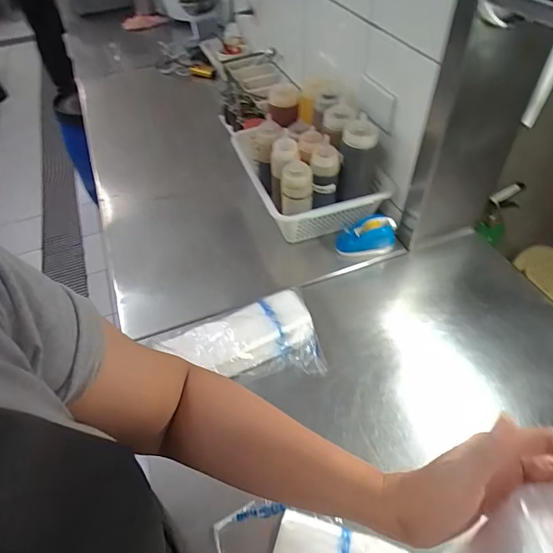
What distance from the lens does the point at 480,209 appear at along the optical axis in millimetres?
838

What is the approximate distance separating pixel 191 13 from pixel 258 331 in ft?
5.136

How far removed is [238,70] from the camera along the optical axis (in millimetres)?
1368

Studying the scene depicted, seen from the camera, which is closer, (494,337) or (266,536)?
(266,536)

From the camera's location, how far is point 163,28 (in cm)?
208.7

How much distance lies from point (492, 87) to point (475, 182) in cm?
19.8

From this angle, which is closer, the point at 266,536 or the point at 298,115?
the point at 266,536

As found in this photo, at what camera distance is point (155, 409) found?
1.265ft

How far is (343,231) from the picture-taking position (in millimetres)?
823

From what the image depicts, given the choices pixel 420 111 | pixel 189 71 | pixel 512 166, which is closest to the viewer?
pixel 420 111

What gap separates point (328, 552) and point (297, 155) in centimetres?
64.5

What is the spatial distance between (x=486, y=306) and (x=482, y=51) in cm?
42.0

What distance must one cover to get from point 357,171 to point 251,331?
40.2 cm

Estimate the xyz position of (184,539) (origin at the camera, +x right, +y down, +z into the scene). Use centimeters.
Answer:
(-11.7, 33.5, 52.0)

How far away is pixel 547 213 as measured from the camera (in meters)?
1.383

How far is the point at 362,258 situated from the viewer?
2.776 feet

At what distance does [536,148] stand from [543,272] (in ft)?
1.458

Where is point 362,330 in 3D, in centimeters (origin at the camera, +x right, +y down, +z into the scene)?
(15.4, 9.6, 72.9)

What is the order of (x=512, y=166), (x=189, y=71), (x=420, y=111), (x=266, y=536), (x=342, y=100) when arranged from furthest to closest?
(x=189, y=71), (x=512, y=166), (x=342, y=100), (x=420, y=111), (x=266, y=536)

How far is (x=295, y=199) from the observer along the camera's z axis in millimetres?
805

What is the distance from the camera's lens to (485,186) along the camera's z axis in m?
0.795

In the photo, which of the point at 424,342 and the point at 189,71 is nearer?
the point at 424,342

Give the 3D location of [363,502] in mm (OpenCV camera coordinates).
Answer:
(66, 172, 311)
